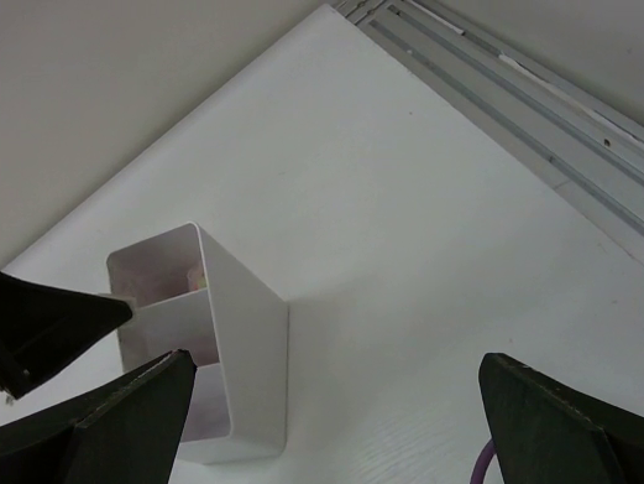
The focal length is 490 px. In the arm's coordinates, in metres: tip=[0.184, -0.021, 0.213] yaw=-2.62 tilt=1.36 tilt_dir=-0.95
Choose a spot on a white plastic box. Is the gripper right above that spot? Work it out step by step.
White plastic box: at (229, 322)
Where the gripper would land: (478, 463)
Offset right in the image ≈ -0.151 m
Offset up in the image ≈ 0.098 m
Image right, in the arm's axes = (cos(yaw), sin(yaw)) = (cos(-2.62), sin(-2.62)) = (-0.867, -0.498)
Image up, in the arm's axes = (-sin(yaw), cos(yaw)) = (0.498, -0.867)
Move = offset right × image right + offset up × image up = -0.151 × (-0.867, -0.498) + 0.098 × (0.498, -0.867) = (0.180, -0.010) m
New position = tip + move = (0.184, -0.021) + (0.180, -0.010) = (0.364, -0.031) m
Length of the move = √(0.180² + (-0.010)²) = 0.180 m
Lined up (within 0.02 m)? 0.180 ≥ 0.02, so no
